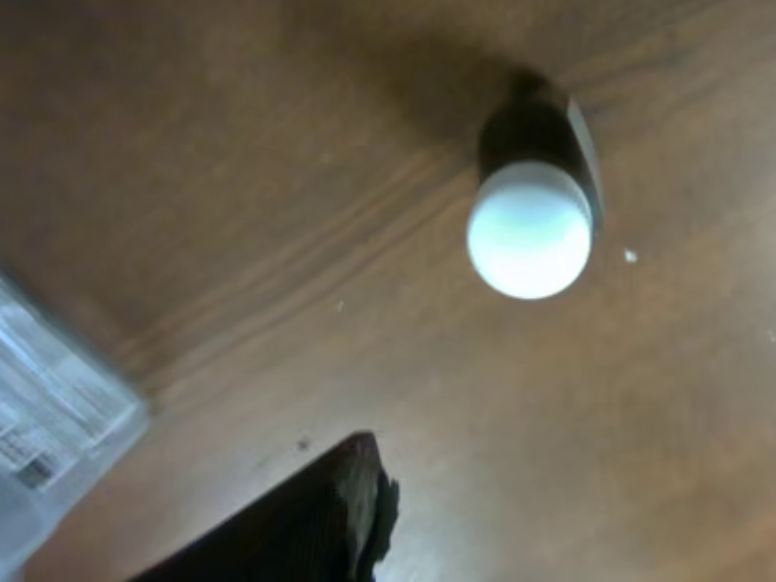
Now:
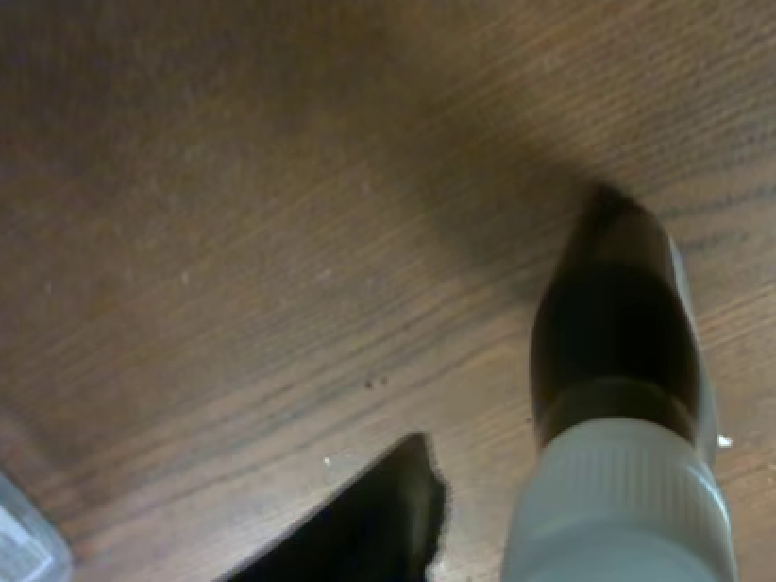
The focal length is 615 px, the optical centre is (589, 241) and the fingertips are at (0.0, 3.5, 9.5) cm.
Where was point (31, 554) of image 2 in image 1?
[116, 399]
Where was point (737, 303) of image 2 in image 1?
[629, 150]
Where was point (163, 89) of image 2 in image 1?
[187, 26]
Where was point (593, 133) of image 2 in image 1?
[512, 32]
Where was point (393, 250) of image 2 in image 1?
[375, 133]
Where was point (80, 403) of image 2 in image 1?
[142, 281]
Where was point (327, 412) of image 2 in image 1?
[336, 268]
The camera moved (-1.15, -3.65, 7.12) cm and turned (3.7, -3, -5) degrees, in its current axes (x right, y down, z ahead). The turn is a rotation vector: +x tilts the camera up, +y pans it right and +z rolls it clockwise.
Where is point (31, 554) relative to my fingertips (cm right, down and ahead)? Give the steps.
In image 1: (116, 399)
Lens distortion: small
With the camera's turn undone = (116, 399) rotated by (-3.7, 3, 5) degrees = (145, 395)
Shift in y = 395 − 554 = -159 px
Pixels from centre = 395 − 241 = 154 px
Depth = (focal length × move down − pixels from centre × move ahead) / shift = (615 × (-3.65) − 154 × 7.12) / (-159) = (-2244.75 − 1096.48) / (-159) = -3341.23 / (-159) = 21.0 cm
Right of the camera ≈ -19.2 cm
Down from the camera ≈ 10.8 cm
From the fingertips = (right, down, depth) − fingertips = (-19.2, 10.8, 21.0) − (0.0, 3.5, 9.5) = (-19.2, 7.3, 11.5) cm
Between the fingers? no
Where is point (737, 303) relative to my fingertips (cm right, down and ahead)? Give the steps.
In image 1: (629, 150)
Lens distortion: small
With the camera's turn undone = (629, 150) rotated by (-3.7, 3, 5) degrees = (667, 195)
Shift in y = 195 − 303 = -108 px
Pixels from centre = 195 − 241 = -46 px
Depth = (focal length × move down − pixels from centre × move ahead) / shift = (615 × (-3.65) − (-46) × 7.12) / (-108) = (-2244.75 − (-327.52)) / (-108) = -1917.23 / (-108) = 17.8 cm
Right of the camera = (x − centre x) × depth / focal length = (737 − 589) × 17.8 / 615 = 4.3 cm
Down from the camera = (y − centre y) × depth / focal length = (303 − 241) × 17.8 / 615 = 1.8 cm
From the fingertips = (right, down, depth) − fingertips = (4.3, 1.8, 17.8) − (0.0, 3.5, 9.5) = (4.3, -1.7, 8.3) cm
Between the fingers? no
